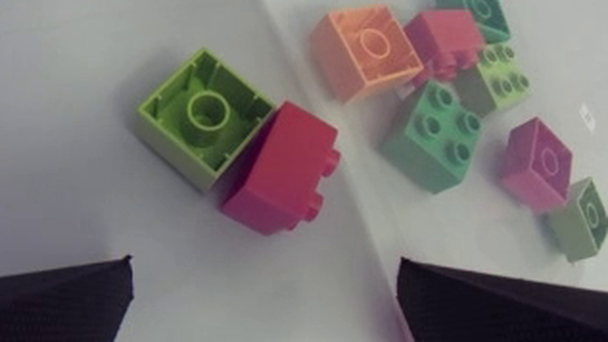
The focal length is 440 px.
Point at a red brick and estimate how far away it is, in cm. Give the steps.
Position in the image: (279, 166)
Endpoints: (256, 157), (320, 194)
Span in pixels = sqrt((320 - 256)^2 + (194 - 157)^2) = 74 px
Actual span ≈ 2.1 cm
Distance = focal length * actual span / span in pixels = 440 * 2.1 / 74 = 12.5 cm
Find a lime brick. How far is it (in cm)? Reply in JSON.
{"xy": [202, 114], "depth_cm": 14.1}
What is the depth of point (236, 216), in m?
0.141
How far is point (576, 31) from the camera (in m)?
0.279
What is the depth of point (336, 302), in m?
0.148
